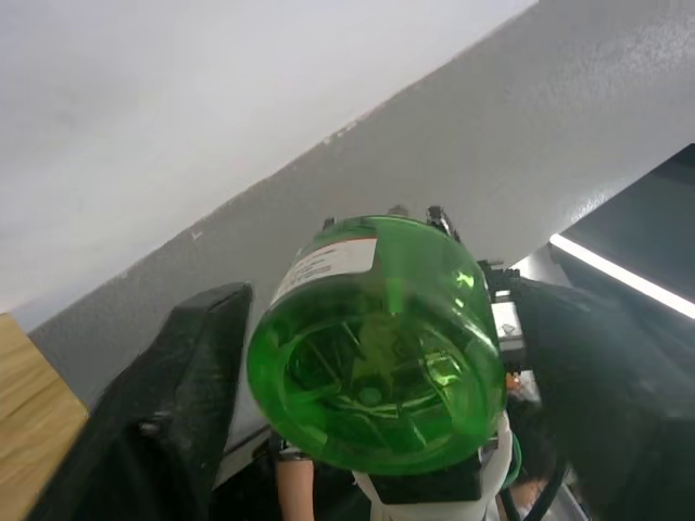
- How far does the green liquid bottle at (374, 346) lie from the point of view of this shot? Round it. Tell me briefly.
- In camera coordinates, the green liquid bottle at (374, 346) has a depth of 8 centimetres.
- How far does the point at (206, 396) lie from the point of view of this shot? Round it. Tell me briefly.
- In camera coordinates, the point at (206, 396) has a depth of 7 centimetres.
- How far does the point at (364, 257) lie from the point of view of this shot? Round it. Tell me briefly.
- In camera coordinates, the point at (364, 257) has a depth of 9 centimetres.
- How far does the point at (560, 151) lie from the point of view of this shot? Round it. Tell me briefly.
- In camera coordinates, the point at (560, 151) has a depth of 75 centimetres.
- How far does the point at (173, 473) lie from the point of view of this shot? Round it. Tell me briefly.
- In camera coordinates, the point at (173, 473) has a depth of 6 centimetres.
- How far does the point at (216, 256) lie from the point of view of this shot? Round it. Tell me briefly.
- In camera coordinates, the point at (216, 256) has a depth of 66 centimetres.
